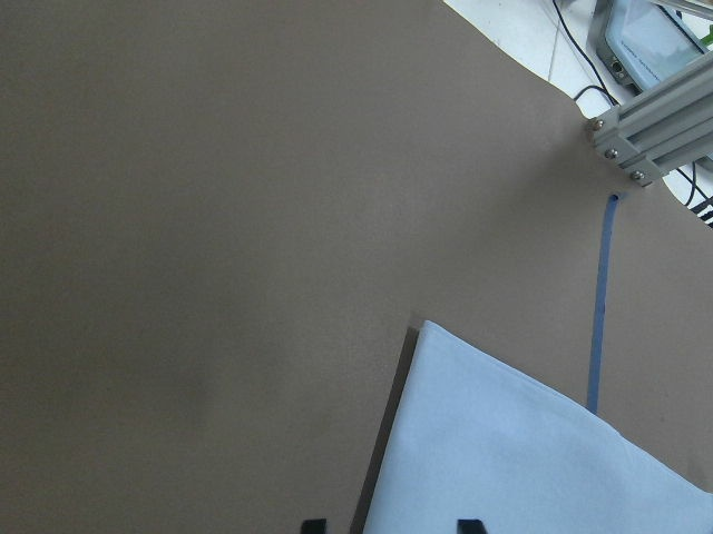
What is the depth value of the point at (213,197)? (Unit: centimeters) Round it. Measured from the camera, the point at (213,197) is 24 centimeters away.
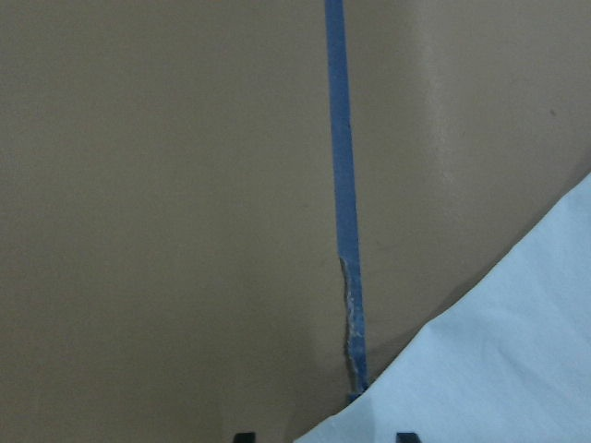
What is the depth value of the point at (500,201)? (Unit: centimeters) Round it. Measured from the camera, the point at (500,201) is 22 centimeters away.
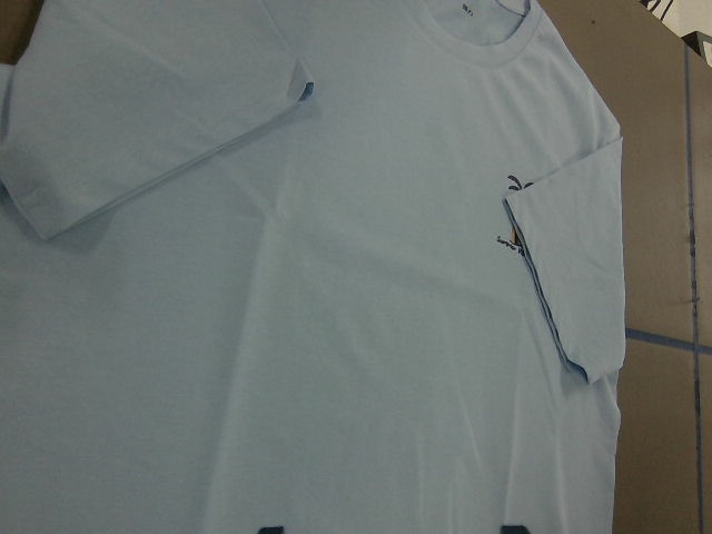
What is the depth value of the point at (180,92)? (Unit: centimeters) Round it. Measured from the camera, the point at (180,92) is 28 centimeters away.
